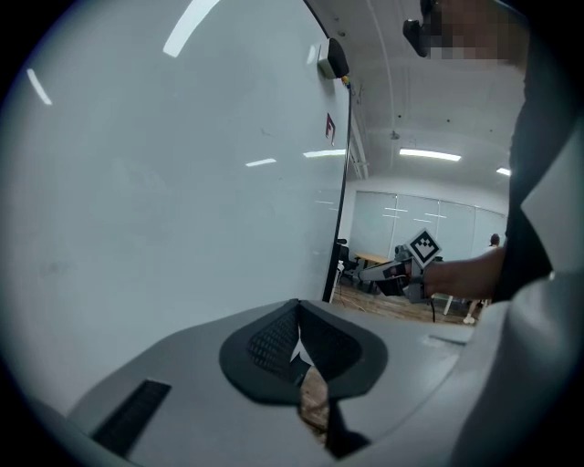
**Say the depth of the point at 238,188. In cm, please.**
10.6 centimetres

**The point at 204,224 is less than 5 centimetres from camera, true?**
no

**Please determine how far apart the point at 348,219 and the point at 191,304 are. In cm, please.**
366.8 centimetres

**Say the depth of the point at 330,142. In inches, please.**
9.9 inches

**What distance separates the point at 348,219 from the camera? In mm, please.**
3410 millimetres

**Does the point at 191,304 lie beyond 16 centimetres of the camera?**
no

